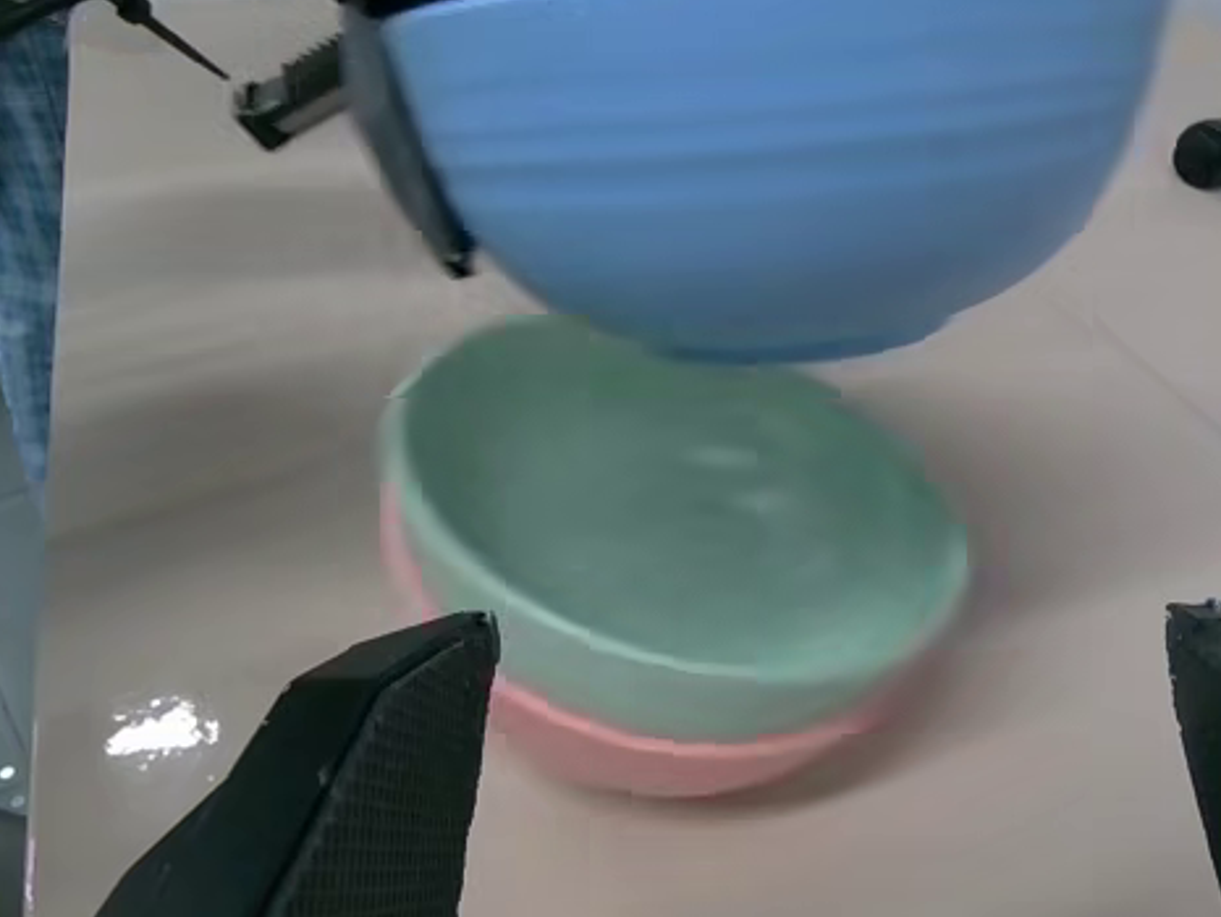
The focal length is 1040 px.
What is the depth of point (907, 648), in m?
0.217
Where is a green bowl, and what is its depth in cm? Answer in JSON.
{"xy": [708, 556], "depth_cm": 28.0}
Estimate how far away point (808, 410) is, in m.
0.279
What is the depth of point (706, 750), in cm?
21.0
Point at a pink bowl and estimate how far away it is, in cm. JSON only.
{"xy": [603, 758], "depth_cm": 21.3}
